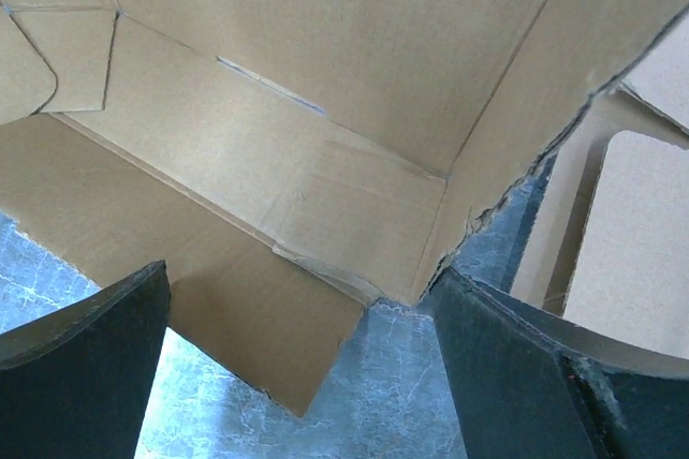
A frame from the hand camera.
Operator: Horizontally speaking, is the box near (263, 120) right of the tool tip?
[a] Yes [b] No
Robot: b
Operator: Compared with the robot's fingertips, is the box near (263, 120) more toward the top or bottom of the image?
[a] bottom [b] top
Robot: b
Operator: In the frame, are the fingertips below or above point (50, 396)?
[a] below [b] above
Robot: b
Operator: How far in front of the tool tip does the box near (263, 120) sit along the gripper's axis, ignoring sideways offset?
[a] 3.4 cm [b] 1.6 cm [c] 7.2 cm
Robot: c
